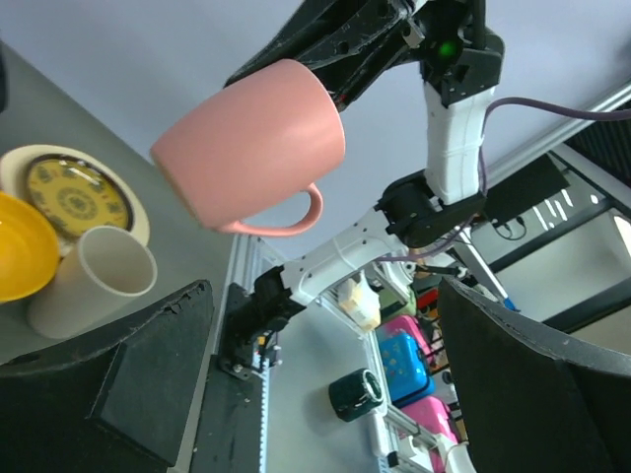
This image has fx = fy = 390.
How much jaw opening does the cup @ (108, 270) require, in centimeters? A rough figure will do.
around 8 cm
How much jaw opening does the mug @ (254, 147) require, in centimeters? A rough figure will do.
around 10 cm
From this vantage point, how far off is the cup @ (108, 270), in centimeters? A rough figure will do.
around 46 cm
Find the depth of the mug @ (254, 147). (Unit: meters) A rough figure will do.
around 0.21 m
